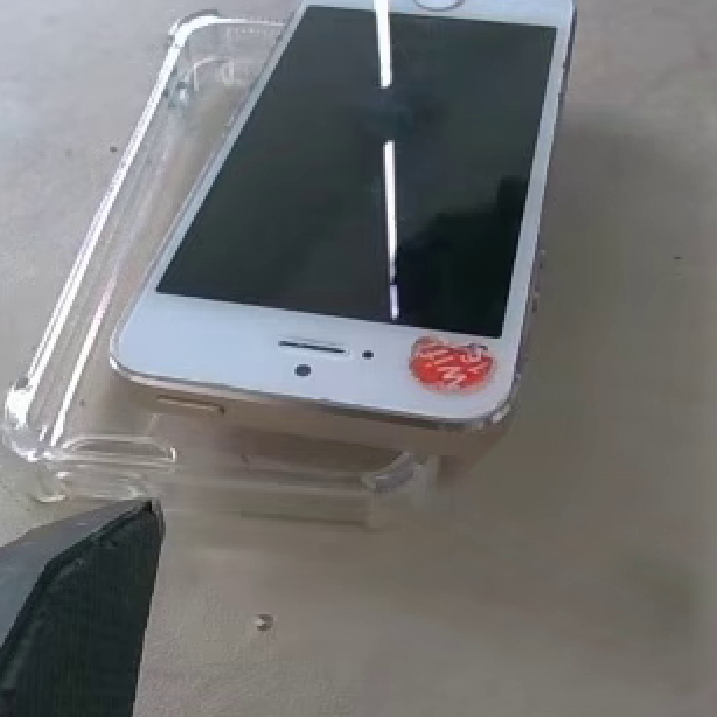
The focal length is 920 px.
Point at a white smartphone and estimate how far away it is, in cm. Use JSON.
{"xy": [283, 339], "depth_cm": 12.4}
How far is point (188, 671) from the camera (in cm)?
11.4
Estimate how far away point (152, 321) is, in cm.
12.6
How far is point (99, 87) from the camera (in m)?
0.19
